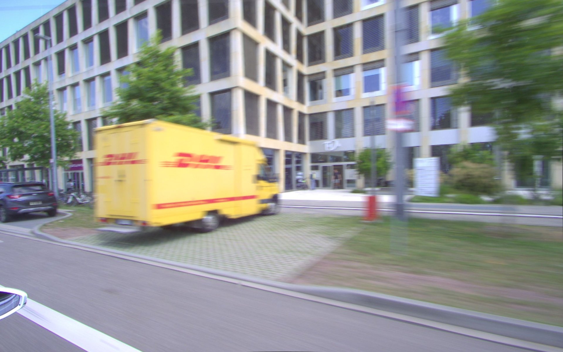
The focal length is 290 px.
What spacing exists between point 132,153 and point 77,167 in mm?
29824

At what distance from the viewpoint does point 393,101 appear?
17.9 ft

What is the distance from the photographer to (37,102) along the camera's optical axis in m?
19.4

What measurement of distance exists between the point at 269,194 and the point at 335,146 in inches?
683

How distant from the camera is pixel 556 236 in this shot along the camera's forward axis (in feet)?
21.2

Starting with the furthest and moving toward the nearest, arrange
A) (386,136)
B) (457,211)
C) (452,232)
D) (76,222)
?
(386,136), (457,211), (76,222), (452,232)

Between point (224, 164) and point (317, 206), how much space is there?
6.12 m

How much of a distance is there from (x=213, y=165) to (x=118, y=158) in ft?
7.83

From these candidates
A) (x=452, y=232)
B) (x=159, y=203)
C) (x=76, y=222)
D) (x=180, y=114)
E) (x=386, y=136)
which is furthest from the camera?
(x=386, y=136)

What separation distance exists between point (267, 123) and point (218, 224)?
48.2 ft

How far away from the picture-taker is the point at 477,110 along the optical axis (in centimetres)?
739

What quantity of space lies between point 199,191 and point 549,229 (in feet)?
30.9

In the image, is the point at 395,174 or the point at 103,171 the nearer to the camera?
the point at 103,171

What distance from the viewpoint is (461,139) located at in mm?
22202

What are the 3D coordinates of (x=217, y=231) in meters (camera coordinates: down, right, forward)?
(1.33, -1.80, 8.03)

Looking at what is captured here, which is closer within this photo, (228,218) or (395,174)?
(395,174)

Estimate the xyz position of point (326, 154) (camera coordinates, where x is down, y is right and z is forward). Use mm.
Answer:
(-2942, 5082, 33040)

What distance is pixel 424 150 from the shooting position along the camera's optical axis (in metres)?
23.5

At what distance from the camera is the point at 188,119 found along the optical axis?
13241 millimetres

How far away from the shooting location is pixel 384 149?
2262cm

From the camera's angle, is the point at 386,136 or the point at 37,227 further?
the point at 386,136

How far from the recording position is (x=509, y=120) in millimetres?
7383

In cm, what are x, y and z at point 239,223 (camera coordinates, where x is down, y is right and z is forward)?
(131, -138, 937)
